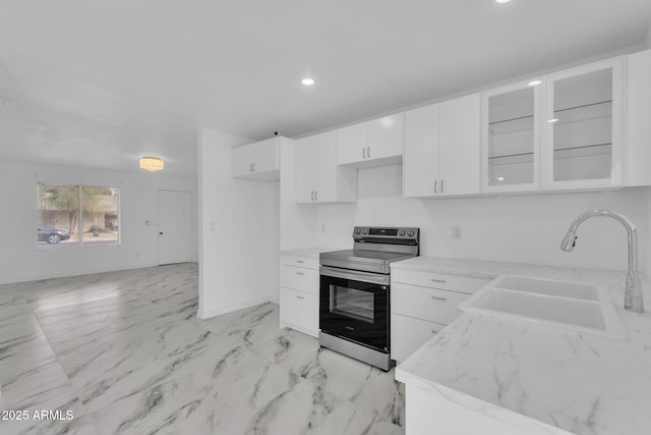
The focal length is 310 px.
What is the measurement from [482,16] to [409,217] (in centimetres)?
173

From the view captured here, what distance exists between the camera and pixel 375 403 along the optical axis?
2.09m

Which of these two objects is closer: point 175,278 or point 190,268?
point 175,278

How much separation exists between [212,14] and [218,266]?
288 cm

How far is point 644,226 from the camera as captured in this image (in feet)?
6.76

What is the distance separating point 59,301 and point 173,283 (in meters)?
1.61

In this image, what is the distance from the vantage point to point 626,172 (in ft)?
5.98

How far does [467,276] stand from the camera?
221 cm

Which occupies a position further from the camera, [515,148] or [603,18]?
[515,148]

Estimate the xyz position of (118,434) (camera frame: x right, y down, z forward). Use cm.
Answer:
(-120, 125, 182)

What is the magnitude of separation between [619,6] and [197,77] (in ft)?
8.99

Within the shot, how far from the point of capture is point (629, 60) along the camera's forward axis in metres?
1.82

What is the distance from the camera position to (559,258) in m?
2.32

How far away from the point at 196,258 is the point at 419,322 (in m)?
7.34

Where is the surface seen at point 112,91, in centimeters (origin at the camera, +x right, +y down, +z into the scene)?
(-186, -110, 275)

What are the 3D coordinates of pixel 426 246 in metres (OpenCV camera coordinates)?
(0.95, 0.27, 2.97)

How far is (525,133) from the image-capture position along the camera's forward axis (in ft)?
7.16

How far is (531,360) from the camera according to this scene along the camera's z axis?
815 millimetres

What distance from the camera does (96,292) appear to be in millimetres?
5133

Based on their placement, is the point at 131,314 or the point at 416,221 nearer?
the point at 416,221

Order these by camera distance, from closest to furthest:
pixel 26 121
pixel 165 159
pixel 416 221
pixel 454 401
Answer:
1. pixel 454 401
2. pixel 416 221
3. pixel 26 121
4. pixel 165 159

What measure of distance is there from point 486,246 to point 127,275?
6777mm

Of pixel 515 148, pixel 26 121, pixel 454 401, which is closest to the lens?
pixel 454 401
